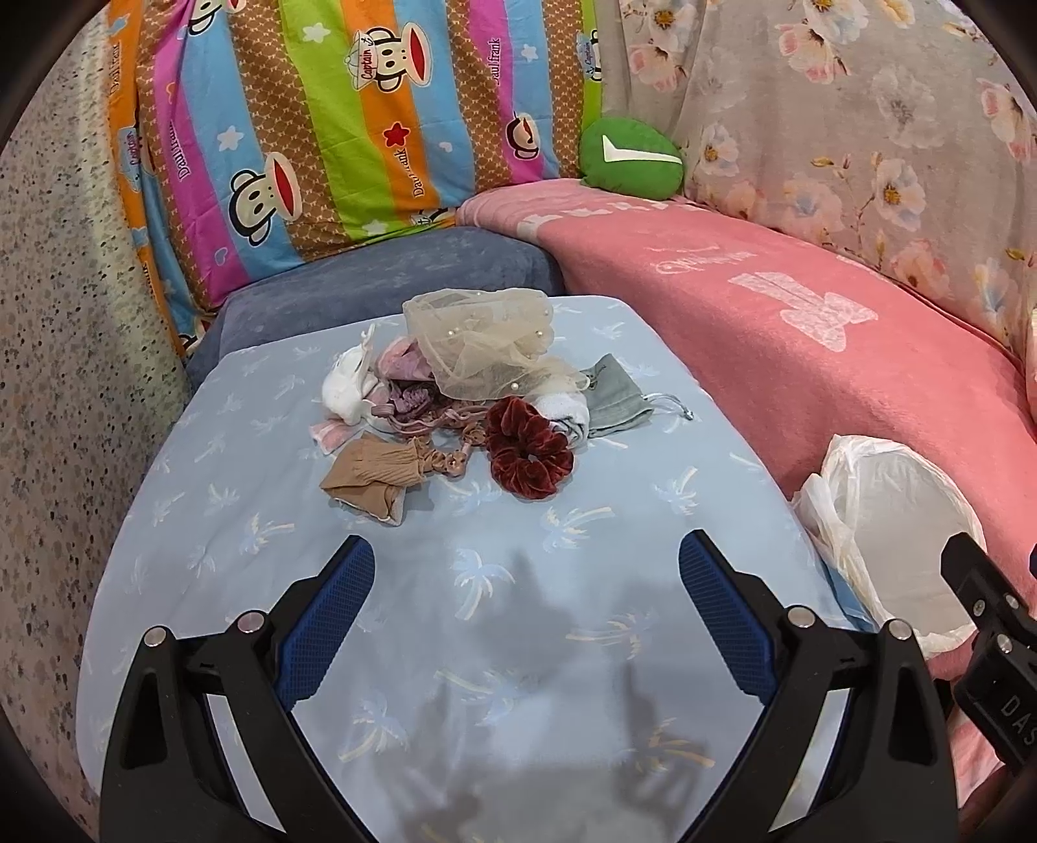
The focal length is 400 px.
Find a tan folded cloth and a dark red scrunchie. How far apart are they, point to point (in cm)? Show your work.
Tan folded cloth: at (369, 476), depth: about 27.2 cm
Dark red scrunchie: at (529, 447), depth: about 29.6 cm
Gap across the image: about 11.8 cm
Depth gap = 29.6 - 27.2 = 2.4 cm
Distance = sqrt(gap across the image^2 + depth gap^2) = sqrt(11.8^2 + 2.4^2) = 12.0 cm
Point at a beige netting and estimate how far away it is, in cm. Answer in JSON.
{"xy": [487, 346], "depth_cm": 29.7}
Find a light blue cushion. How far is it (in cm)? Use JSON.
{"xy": [453, 615], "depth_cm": 22.8}
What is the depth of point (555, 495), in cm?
29.9
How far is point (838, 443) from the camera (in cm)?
30.0
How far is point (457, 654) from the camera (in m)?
0.208
